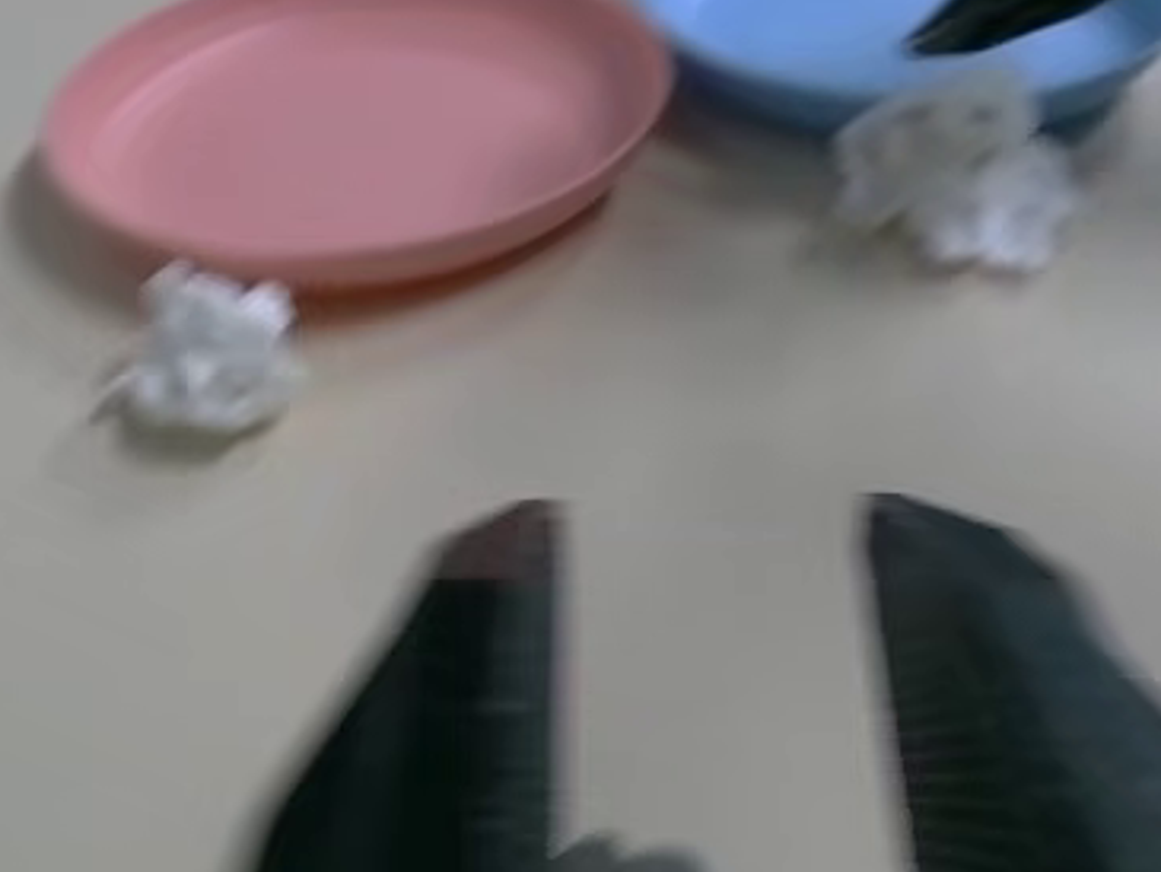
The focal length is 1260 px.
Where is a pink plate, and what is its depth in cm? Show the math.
Location: (364, 122)
Edge pixels: (49, 122), (653, 122)
Apparent size = 653 - 49 = 604 px
True size: about 18.3 cm
Depth = focal length * true size / apparent size = 1260 * 18.3 / 604 = 38.2 cm
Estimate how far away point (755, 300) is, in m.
0.335
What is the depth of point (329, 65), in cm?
43.7
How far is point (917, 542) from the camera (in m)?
0.087
